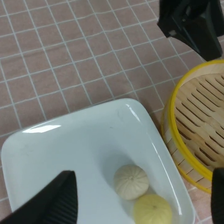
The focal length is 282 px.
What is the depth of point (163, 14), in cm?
32.6
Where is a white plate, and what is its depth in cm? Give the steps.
Position in the image: (67, 146)
Edge pixels: (1, 161), (173, 161)
Apparent size = 173 − 1 = 172 px
Physical size ≈ 25.5 cm
Depth = focal length × physical size / apparent size = 282 × 25.5 / 172 = 41.8 cm
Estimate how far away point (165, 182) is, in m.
0.442
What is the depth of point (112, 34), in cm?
56.6
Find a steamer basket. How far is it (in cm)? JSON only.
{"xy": [175, 136], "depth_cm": 41.8}
